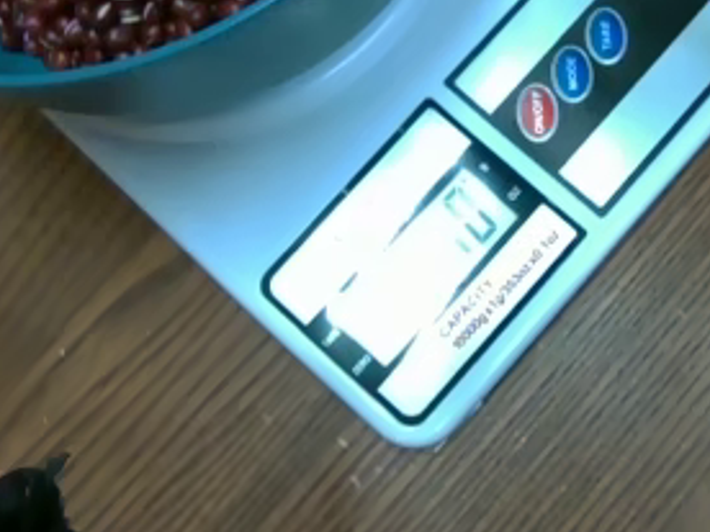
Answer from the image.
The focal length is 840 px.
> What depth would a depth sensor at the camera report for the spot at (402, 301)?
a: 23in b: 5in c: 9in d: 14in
c
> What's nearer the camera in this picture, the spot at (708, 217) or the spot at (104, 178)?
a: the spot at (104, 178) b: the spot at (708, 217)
b
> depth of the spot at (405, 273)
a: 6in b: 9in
b
